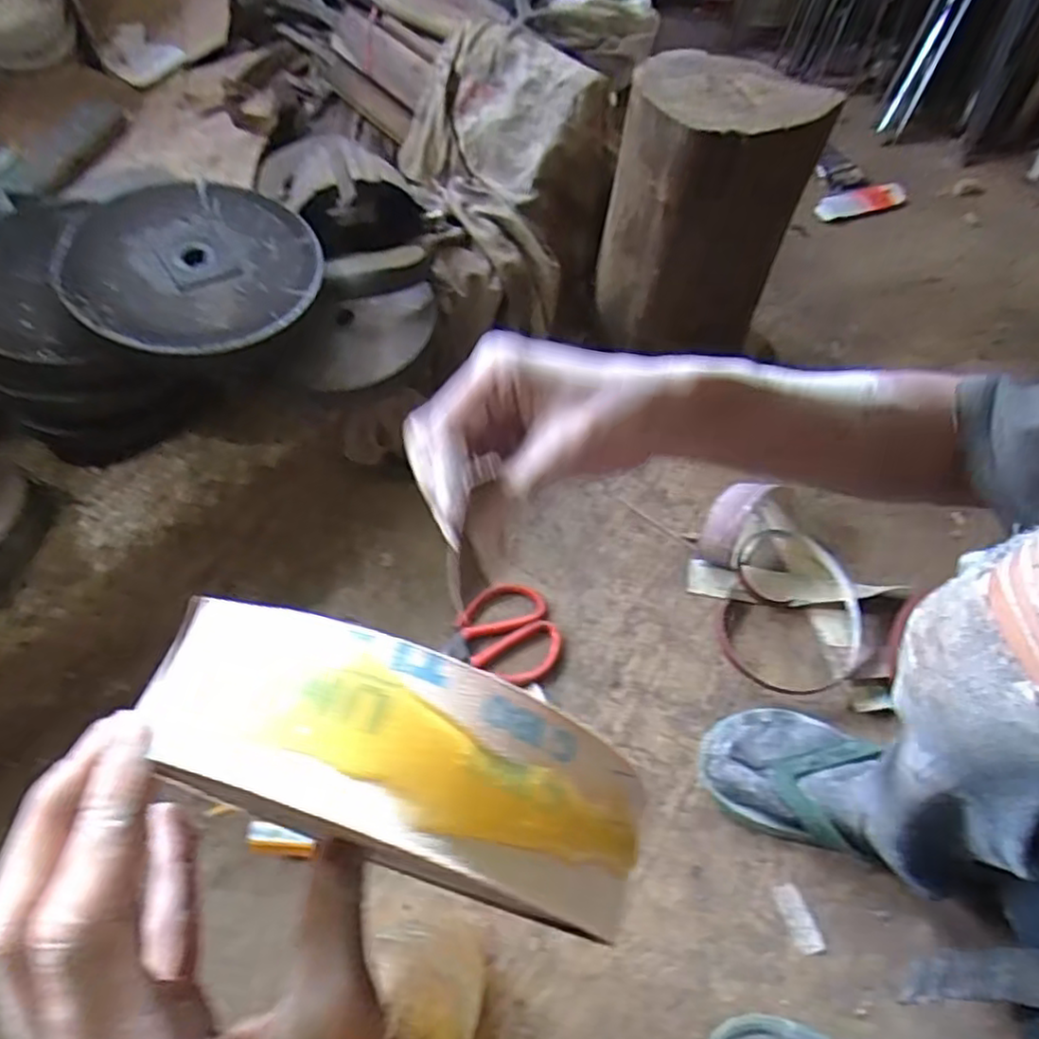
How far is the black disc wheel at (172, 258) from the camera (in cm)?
62.7
